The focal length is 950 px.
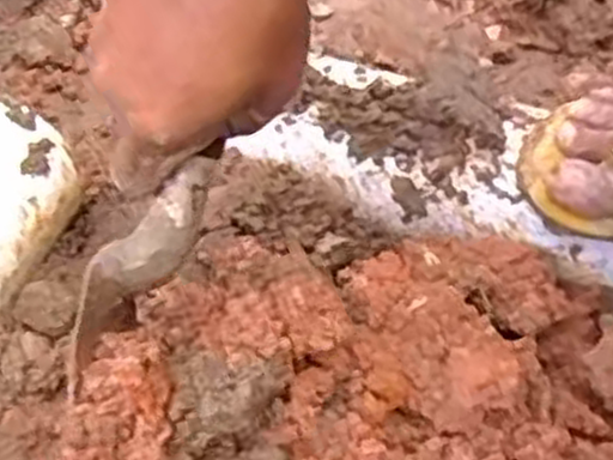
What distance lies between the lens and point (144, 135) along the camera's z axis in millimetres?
361

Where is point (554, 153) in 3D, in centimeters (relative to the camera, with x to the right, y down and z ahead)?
(14.9, -4.7, 58.3)

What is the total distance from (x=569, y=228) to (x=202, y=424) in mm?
281

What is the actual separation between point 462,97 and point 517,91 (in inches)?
7.81

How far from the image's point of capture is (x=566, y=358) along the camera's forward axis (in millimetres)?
584

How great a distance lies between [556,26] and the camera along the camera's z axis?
0.76m

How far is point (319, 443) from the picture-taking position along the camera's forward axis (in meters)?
0.46

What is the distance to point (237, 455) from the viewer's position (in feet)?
1.39

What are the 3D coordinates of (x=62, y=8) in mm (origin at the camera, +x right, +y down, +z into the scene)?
(-196, -177, 738)

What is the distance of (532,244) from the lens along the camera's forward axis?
601mm

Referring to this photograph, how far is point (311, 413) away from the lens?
45.1 centimetres

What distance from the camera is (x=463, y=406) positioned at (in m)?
0.47

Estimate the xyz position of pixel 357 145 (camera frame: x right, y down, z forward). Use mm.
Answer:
(32, -53, 596)

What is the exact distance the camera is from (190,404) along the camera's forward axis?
1.330ft

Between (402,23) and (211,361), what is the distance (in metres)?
0.47
